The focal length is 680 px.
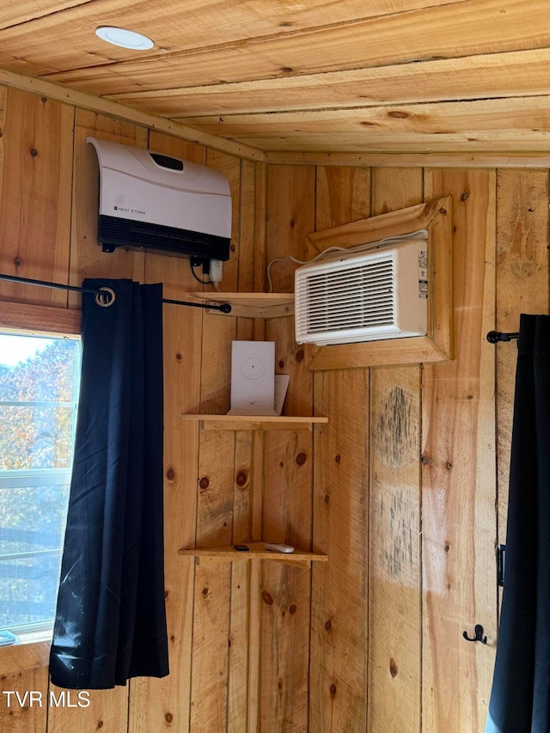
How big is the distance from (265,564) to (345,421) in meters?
0.57

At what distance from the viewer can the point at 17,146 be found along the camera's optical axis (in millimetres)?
1883

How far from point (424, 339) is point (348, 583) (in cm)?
81

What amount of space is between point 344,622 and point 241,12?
5.72 feet

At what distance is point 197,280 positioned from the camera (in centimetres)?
224

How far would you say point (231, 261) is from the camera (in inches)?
91.9

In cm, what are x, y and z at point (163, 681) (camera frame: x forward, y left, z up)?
(211, 35, -98)

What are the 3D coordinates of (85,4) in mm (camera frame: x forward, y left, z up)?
(1310, 367, 701)

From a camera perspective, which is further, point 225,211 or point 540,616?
point 225,211

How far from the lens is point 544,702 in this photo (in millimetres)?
1575

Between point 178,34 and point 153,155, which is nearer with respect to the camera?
point 178,34

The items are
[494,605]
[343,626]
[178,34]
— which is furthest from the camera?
[343,626]

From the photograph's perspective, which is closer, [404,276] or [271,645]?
[404,276]

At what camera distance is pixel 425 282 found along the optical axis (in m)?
1.95

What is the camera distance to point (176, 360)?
218cm

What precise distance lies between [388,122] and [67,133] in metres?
0.93

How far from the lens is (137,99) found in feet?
6.49

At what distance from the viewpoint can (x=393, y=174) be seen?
2125mm

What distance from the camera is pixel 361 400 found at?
216 cm

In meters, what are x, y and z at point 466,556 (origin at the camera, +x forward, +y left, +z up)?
(1.88, -0.53, -0.53)

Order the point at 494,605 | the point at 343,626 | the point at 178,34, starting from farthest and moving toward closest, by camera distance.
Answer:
1. the point at 343,626
2. the point at 494,605
3. the point at 178,34

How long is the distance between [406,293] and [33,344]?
1.09 m

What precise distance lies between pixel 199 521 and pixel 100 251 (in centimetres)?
91
